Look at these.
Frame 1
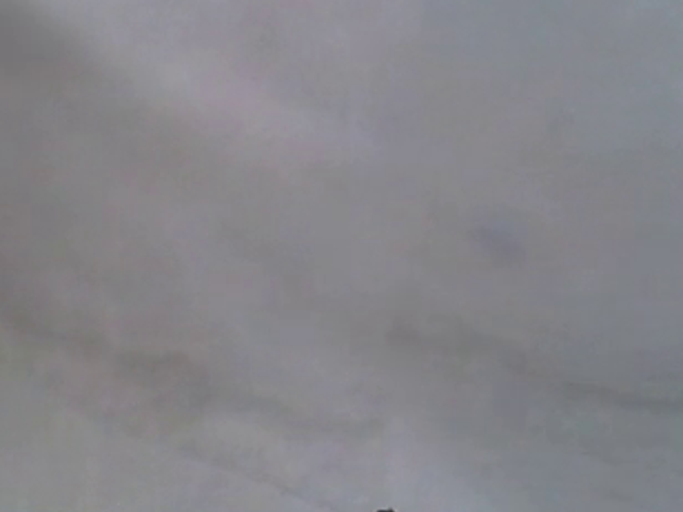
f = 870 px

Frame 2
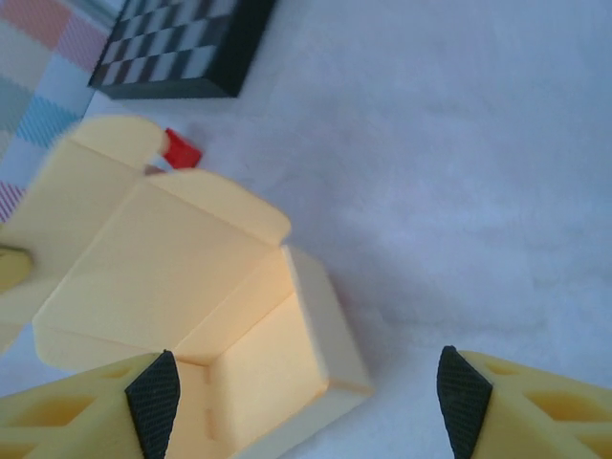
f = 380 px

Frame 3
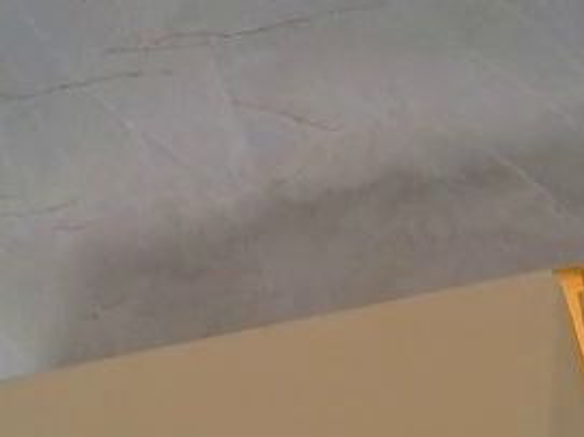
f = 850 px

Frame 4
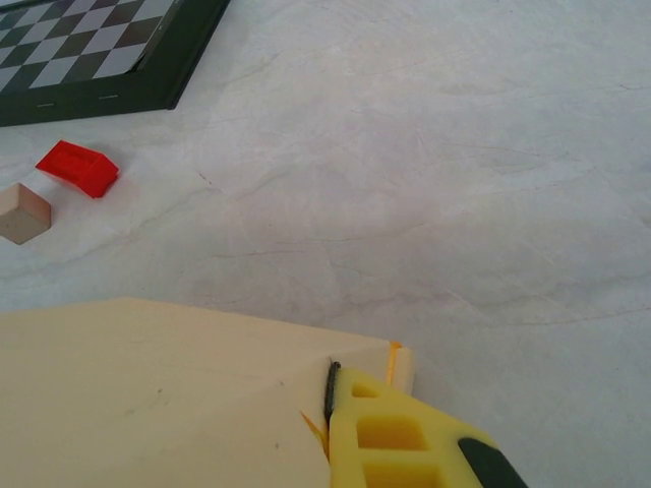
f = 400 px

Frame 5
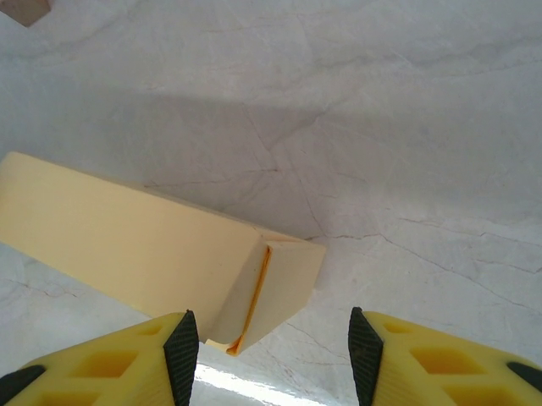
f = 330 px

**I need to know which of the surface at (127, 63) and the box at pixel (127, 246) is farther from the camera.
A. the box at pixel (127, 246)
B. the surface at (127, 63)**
B.

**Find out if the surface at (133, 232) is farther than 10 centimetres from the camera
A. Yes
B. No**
A.

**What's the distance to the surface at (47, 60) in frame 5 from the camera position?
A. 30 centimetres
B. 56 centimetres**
A.

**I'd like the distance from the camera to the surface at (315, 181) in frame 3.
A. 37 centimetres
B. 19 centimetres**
B.

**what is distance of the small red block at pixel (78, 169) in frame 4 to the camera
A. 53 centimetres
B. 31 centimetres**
B.

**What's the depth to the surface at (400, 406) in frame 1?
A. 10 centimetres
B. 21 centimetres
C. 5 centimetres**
B.

